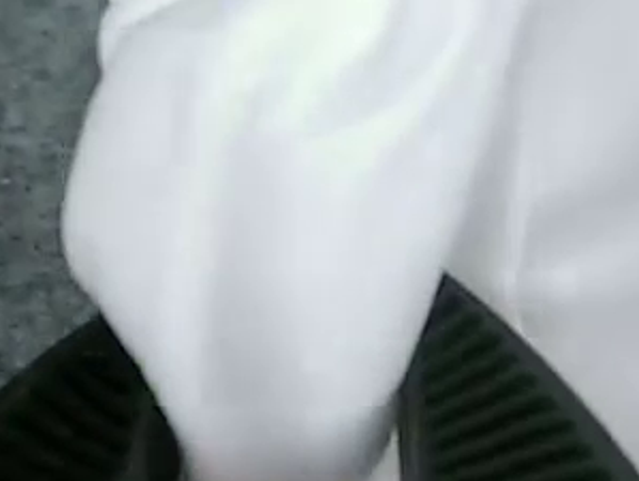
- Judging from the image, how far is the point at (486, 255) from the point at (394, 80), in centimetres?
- approx. 2.7 cm
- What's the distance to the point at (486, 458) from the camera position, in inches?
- approx. 3.8 in
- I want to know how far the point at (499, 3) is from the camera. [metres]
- approx. 0.098 m
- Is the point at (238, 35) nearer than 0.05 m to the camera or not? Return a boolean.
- false
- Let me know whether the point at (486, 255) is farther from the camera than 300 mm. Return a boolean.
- false
